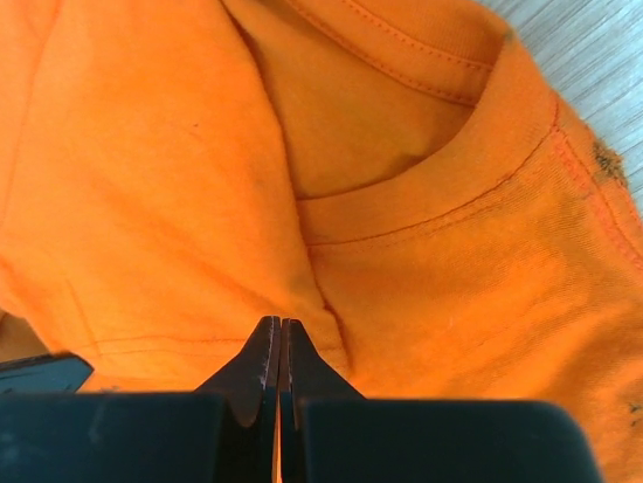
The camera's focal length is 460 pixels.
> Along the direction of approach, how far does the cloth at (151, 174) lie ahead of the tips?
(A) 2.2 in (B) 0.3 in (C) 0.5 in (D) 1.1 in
(A) 2.2 in
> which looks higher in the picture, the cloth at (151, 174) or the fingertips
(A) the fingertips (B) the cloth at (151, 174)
(B) the cloth at (151, 174)
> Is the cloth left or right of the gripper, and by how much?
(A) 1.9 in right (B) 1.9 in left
(B) 1.9 in left
